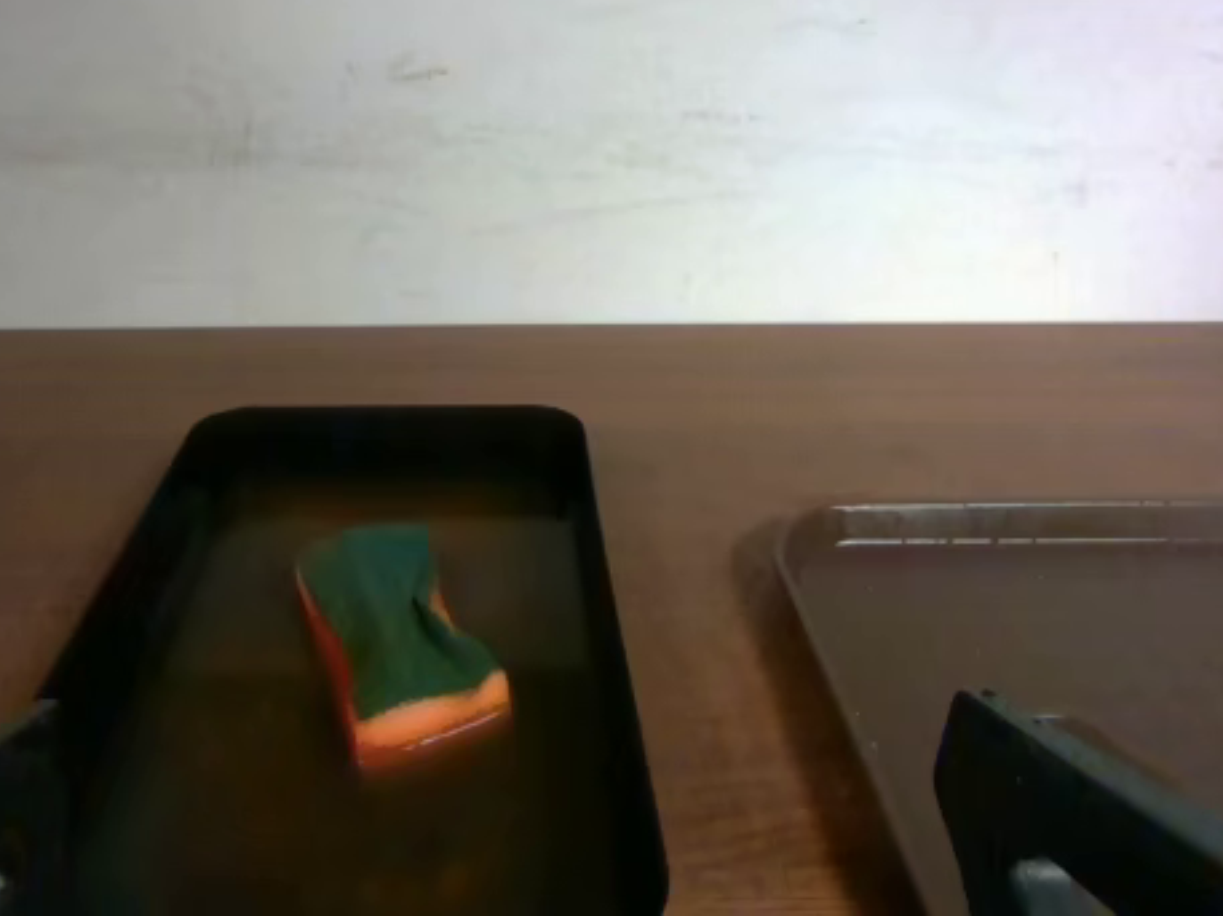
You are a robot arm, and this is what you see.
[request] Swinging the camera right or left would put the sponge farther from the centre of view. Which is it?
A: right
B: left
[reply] A
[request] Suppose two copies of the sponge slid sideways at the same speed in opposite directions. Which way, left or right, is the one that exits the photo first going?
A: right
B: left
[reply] B
